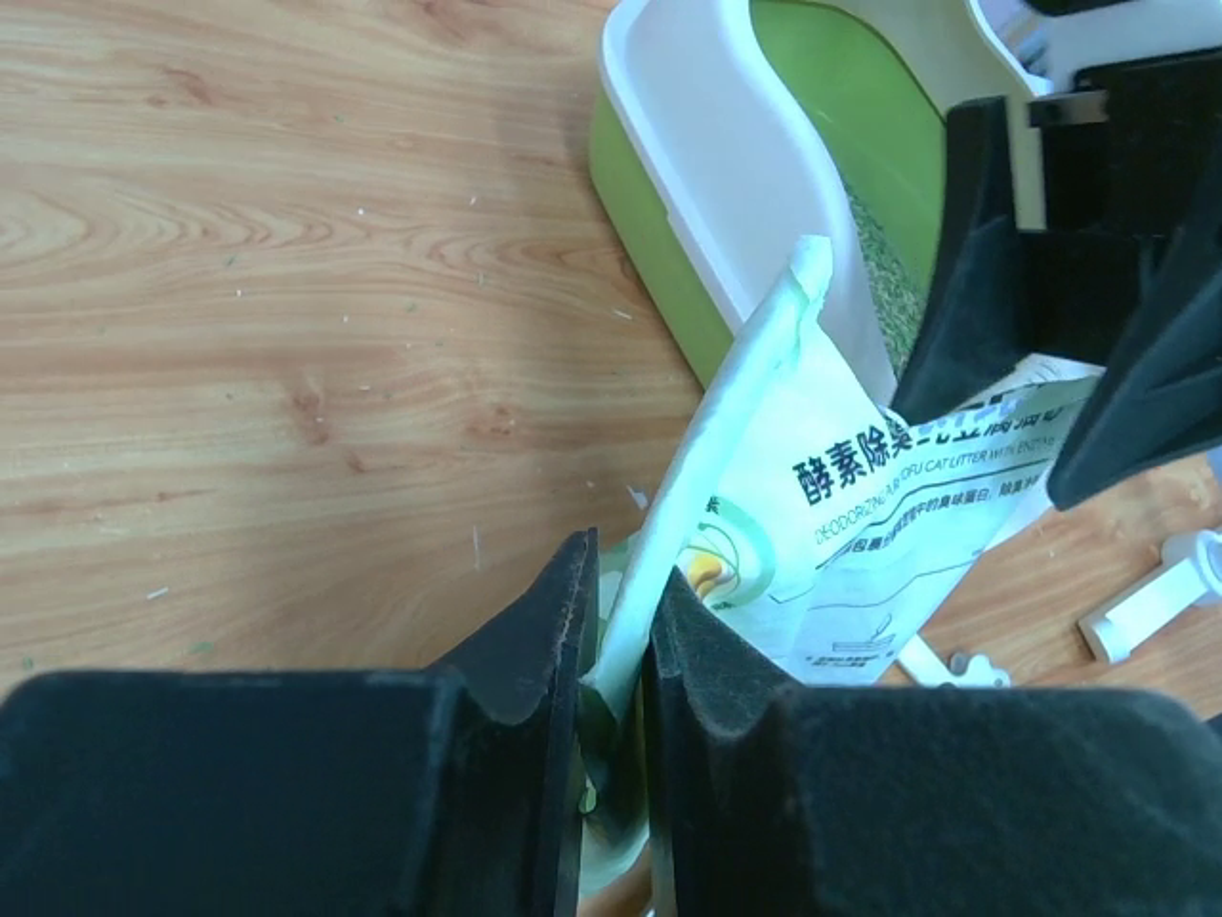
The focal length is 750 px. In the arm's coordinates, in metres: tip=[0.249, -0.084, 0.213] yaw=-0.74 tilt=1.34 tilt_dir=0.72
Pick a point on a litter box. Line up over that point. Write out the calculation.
Litter box: at (739, 106)
Going straight down, the gripper lands at: (619, 558)
Offset right in the picture ≈ 0.084 m
Offset up in the picture ≈ 0.250 m
Picture right, in the arm's axes = (cos(yaw), sin(yaw)) = (cos(-0.74), sin(-0.74)) = (0.738, -0.674)
Picture up, in the arm's axes = (-sin(yaw), cos(yaw)) = (0.674, 0.738)
Move = offset right × picture right + offset up × picture up = 0.084 × (0.738, -0.674) + 0.250 × (0.674, 0.738) = (0.230, 0.128) m
Goal = tip + move = (0.249, -0.084) + (0.230, 0.128) = (0.479, 0.044) m
Length of the move = √(0.230² + 0.128²) = 0.263 m
Lined up before moving (within 0.02 m)? 0.263 ≥ 0.02, so no
